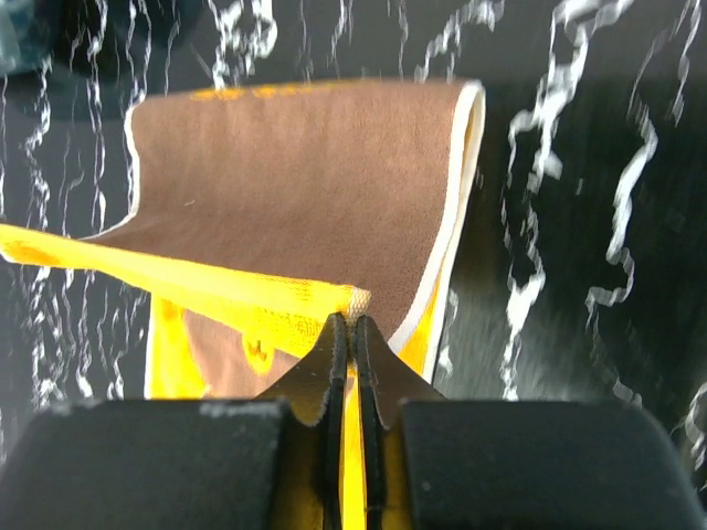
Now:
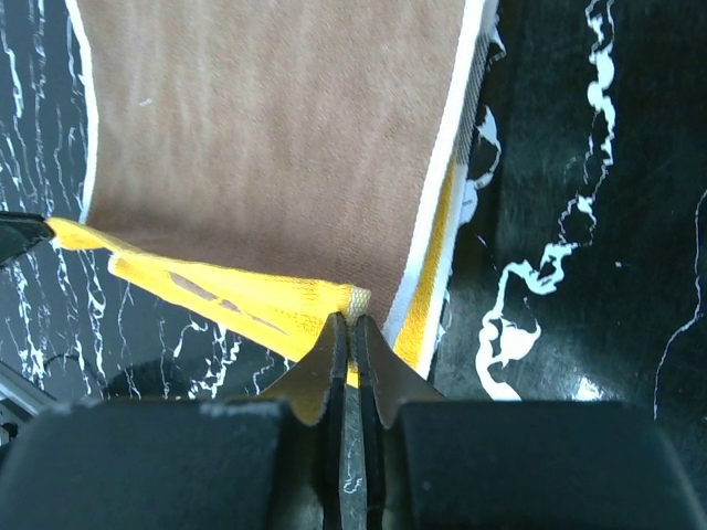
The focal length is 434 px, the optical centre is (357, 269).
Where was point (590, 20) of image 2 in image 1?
[503, 371]
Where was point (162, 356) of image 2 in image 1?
hidden
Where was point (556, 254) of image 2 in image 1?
hidden
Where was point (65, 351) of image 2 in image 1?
hidden
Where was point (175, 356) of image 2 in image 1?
hidden
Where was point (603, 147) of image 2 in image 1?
hidden
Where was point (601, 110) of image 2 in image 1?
hidden
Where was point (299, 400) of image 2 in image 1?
on the gripper
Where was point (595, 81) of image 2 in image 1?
hidden
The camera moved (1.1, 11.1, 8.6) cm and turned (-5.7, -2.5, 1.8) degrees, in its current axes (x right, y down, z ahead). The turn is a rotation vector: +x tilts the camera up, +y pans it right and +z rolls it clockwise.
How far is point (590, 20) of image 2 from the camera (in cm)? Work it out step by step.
Match in image 1: (503, 371)
Lens distortion: small
Corrected for the turn = (503, 371) rotated by (5.7, 2.5, -1.8) degrees = (524, 323)
Shift in y = 323 - 20 = 303 px
Pixels from centre = 323 - 269 = 54 px
Depth = (focal length * move down - pixels from centre * move ahead) / shift = (434 * 11.1 - 54 * 8.6) / 303 = (4817.4 - 464.4) / 303 = 4353 / 303 = 14.4 cm
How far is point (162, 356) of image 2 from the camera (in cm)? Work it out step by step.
Match in image 1: hidden, so can't triangulate
Estimated depth ~ 31.8 cm
